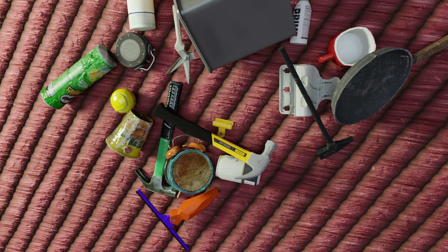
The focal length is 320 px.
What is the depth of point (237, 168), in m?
0.815
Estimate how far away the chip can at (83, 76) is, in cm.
87.2
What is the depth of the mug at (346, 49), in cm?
73.0
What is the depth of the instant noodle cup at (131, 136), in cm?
86.7
